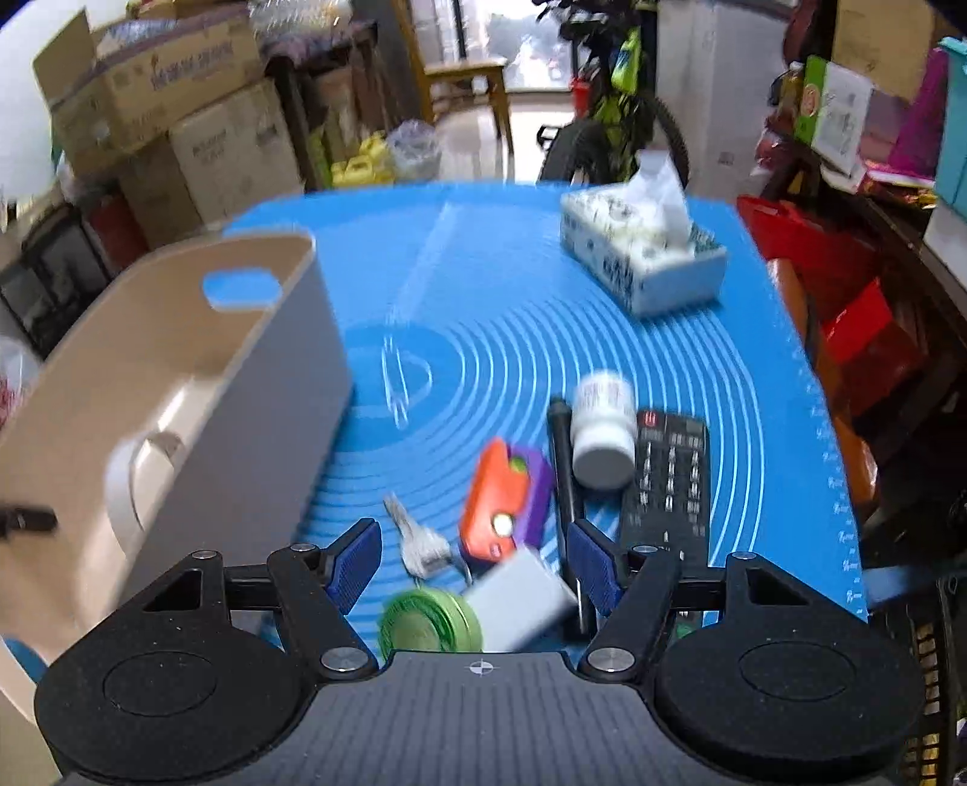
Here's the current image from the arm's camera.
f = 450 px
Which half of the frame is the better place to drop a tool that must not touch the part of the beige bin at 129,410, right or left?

right

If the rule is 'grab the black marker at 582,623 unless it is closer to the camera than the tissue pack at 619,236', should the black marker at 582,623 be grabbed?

no

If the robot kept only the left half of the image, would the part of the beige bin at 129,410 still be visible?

yes

